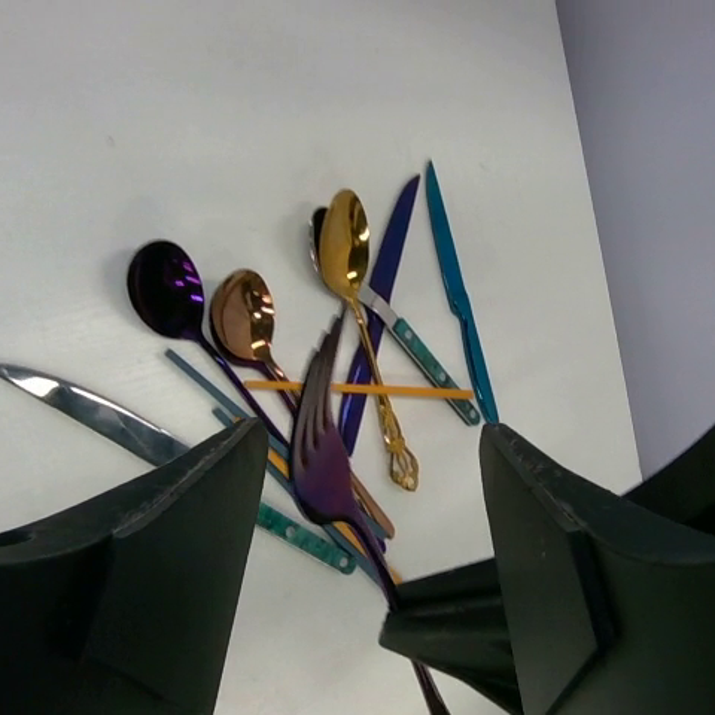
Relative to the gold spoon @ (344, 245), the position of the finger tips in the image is lower.
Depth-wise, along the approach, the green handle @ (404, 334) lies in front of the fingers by 19.0 cm.
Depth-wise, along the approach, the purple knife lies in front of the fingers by 24.6 cm.
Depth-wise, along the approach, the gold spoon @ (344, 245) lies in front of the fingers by 19.6 cm.
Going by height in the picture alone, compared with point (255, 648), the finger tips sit higher.
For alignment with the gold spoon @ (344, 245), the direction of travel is left.
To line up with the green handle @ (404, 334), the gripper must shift right.
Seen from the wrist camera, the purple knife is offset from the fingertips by 0.3 cm to the right.
